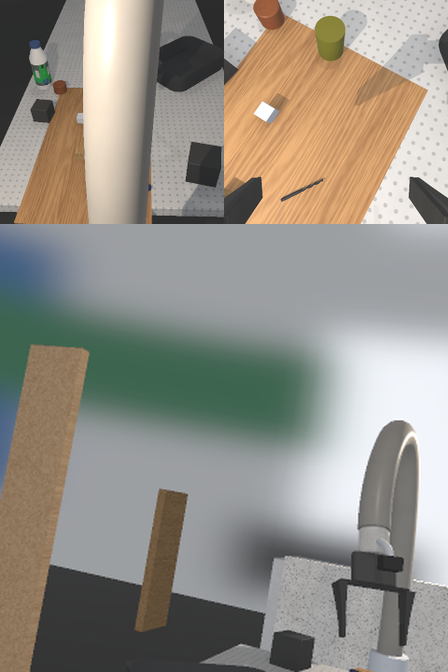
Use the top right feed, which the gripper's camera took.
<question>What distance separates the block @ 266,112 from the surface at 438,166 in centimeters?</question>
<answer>24.6cm</answer>
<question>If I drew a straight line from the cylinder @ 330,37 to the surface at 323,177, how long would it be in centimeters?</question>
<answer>18.6cm</answer>
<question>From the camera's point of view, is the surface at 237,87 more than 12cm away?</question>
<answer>Yes</answer>
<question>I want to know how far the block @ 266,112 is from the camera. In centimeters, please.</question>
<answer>21.4cm</answer>
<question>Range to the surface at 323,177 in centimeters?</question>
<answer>21.9cm</answer>
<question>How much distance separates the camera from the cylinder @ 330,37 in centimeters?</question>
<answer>20.9cm</answer>
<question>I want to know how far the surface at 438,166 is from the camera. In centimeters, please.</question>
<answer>22.4cm</answer>
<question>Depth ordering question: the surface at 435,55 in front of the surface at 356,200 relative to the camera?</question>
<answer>No</answer>
